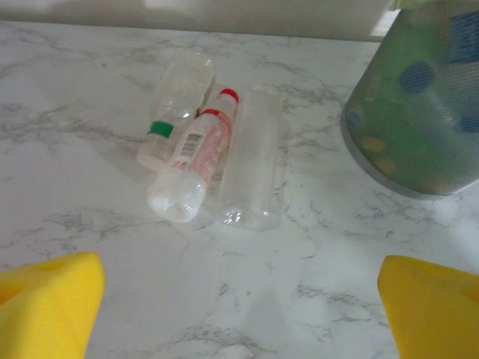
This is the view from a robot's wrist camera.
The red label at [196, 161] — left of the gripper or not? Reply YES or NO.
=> YES
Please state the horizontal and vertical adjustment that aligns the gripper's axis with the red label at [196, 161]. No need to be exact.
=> left: 5 cm, then down: 7 cm
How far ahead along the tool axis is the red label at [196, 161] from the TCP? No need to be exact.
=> 21 cm
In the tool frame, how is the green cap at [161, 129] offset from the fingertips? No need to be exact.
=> left: 9 cm, then down: 4 cm, then forward: 25 cm
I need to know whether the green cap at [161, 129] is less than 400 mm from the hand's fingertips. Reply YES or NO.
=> YES
